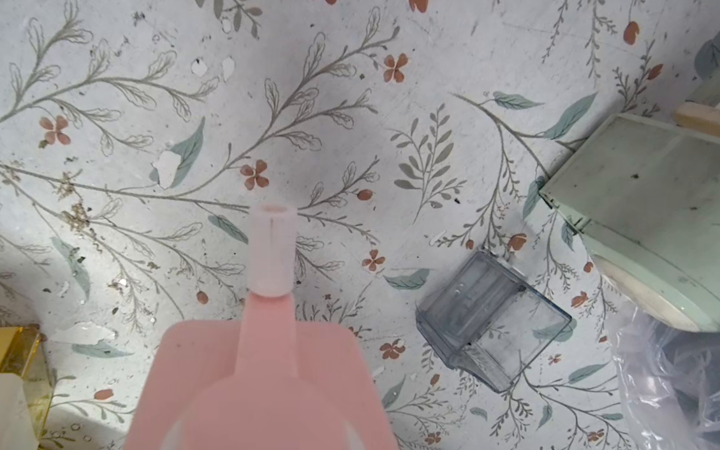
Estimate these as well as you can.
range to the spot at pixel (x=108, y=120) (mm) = 163
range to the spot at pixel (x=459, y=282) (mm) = 263
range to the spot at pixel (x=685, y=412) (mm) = 287
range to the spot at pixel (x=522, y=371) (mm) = 314
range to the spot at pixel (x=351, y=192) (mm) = 216
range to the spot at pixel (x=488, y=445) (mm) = 352
